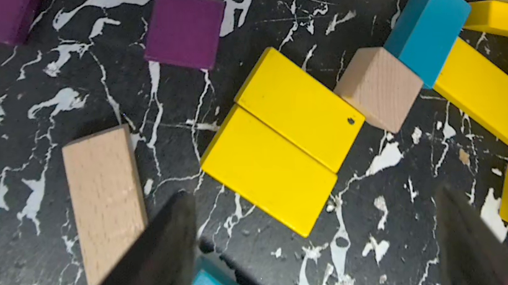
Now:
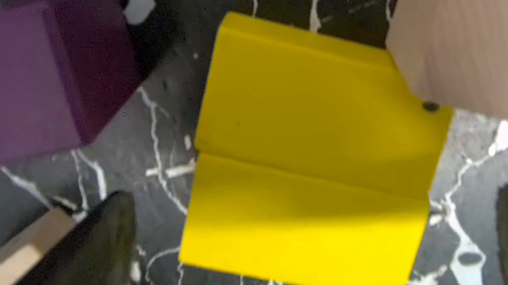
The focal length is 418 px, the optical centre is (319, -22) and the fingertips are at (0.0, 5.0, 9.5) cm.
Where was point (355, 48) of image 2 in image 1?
[321, 85]
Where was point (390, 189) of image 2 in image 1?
[321, 162]
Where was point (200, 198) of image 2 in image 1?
[228, 133]
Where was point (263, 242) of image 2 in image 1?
[250, 172]
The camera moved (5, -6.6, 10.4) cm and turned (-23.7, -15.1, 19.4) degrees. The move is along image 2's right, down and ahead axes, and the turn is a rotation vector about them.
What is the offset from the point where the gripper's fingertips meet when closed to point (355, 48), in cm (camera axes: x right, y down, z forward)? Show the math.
Match in image 1: (321, 85)
Lens distortion: small
Corrected for the turn = (321, 85) rotated by (23.7, 15.1, -19.4) degrees = (440, -114)
Disparity in y = -114 - 48 = -162 px
Pixels from centre = -114 - (-22) = -92 px
Depth = (focal length * move down - pixels from centre * move ahead) / disparity = (418 * (-6.6) - (-92) * 10.4) / (-162) = (-2758.8 - (-956.8)) / (-162) = -1802 / (-162) = 11.1 cm
Right of the camera: about 1.0 cm
Down from the camera: about 1.7 cm
From the fingertips = (right, down, depth) - fingertips = (1.0, 1.7, 11.1) - (0.0, 5.0, 9.5) = (1.0, -3.3, 1.6) cm
Between the fingers? no
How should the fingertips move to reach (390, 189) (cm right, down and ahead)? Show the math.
Match in image 1: (321, 162)
Lens distortion: small
Corrected for the turn = (321, 162) rotated by (23.7, 15.1, -19.4) degrees = (460, -44)
Disparity in y = -44 - 189 = -233 px
Pixels from centre = -44 - (-22) = -22 px
Depth = (focal length * move down - pixels from centre * move ahead) / disparity = (418 * (-6.6) - (-22) * 10.4) / (-233) = (-2758.8 - (-228.8)) / (-233) = -2530 / (-233) = 10.9 cm
Right of the camera: about 1.9 cm
Down from the camera: about 5.2 cm
From the fingertips = (right, down, depth) - fingertips = (1.9, 5.2, 10.9) - (0.0, 5.0, 9.5) = (1.9, 0.2, 1.4) cm
Between the fingers? maybe
